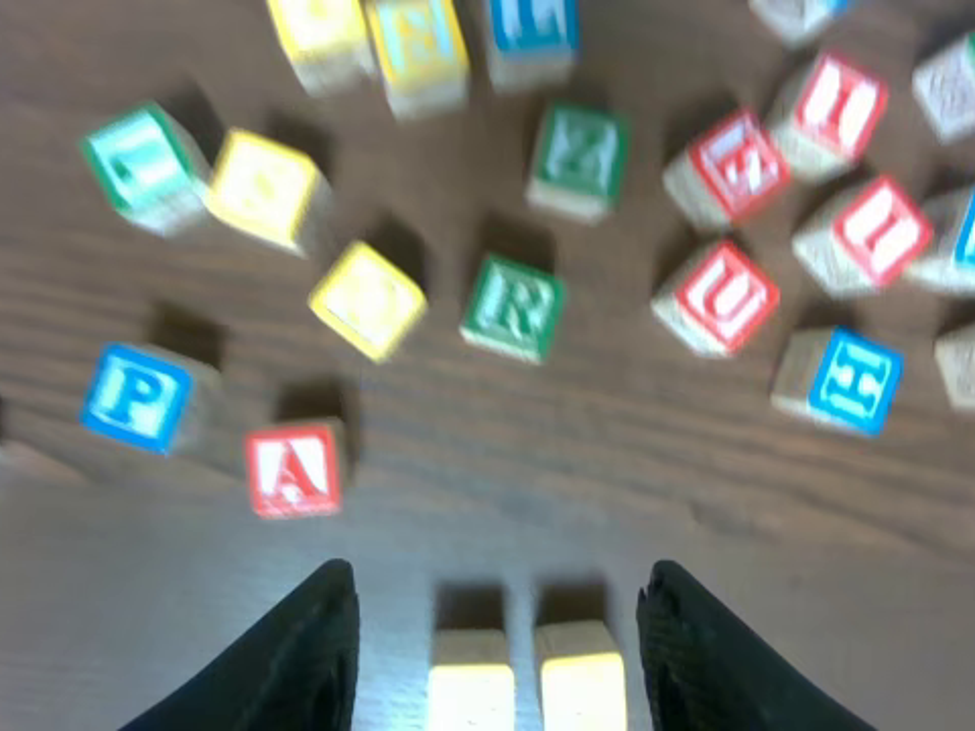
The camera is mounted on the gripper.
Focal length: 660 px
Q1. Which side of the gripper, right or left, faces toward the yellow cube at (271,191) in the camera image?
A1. left

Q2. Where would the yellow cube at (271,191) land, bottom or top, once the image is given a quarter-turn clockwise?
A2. top

